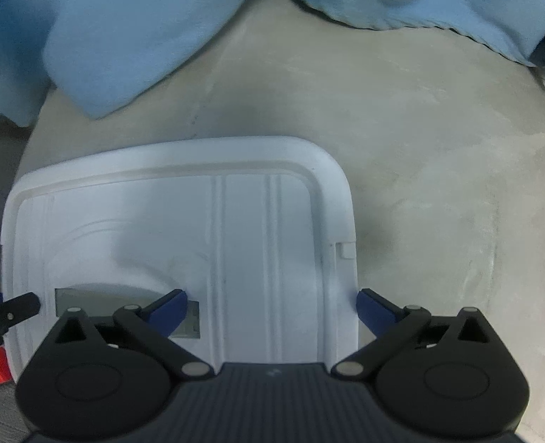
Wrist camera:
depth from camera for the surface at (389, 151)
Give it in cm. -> 20.5cm
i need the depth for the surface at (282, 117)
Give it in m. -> 0.212m
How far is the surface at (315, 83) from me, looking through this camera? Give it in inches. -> 8.7in
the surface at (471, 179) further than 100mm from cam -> yes
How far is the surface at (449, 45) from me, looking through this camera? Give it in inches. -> 9.5in
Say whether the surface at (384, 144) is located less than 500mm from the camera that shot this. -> yes
